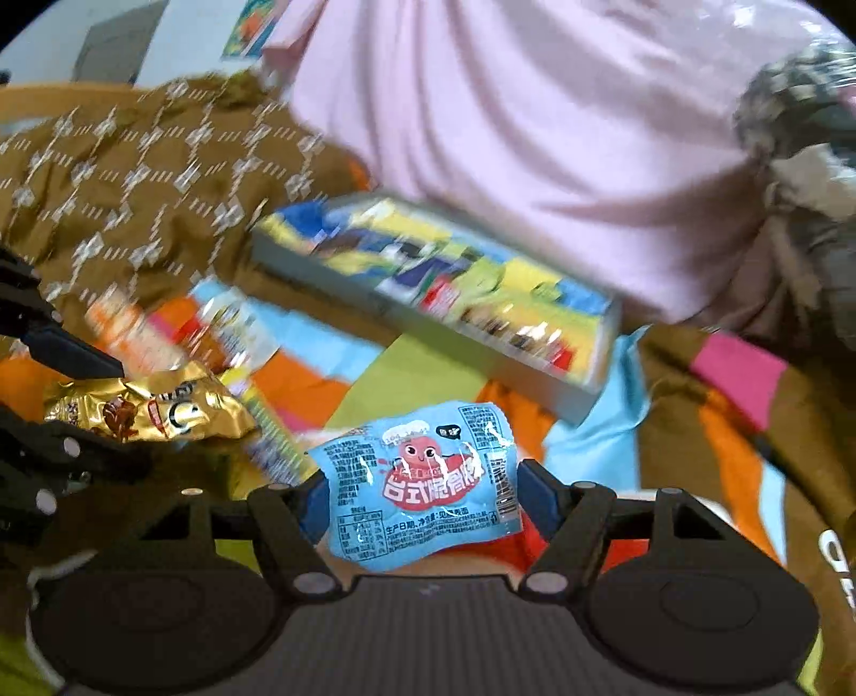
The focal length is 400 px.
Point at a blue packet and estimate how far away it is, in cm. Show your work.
Location: (423, 481)
Opposite edges: (398, 416), (435, 553)
Span in pixels = sqrt((435 - 398)^2 + (553 - 416)^2) = 142 px
Real span: about 5.3 cm
Distance = focal length * real span / span in pixels = 400 * 5.3 / 142 = 14.9 cm
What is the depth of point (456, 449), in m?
0.147
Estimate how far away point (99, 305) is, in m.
0.225
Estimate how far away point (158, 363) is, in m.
0.203
